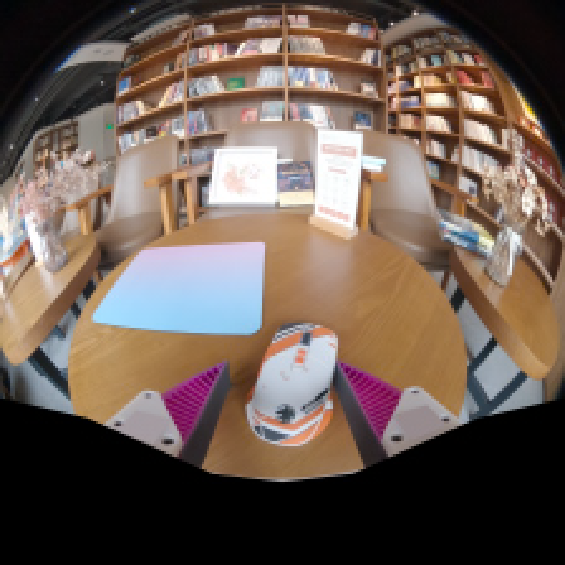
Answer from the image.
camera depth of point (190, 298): 278mm
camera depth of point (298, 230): 447mm
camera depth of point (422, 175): 887mm
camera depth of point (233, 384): 187mm
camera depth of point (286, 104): 1334mm
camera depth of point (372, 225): 789mm
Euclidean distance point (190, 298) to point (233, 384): 140mm
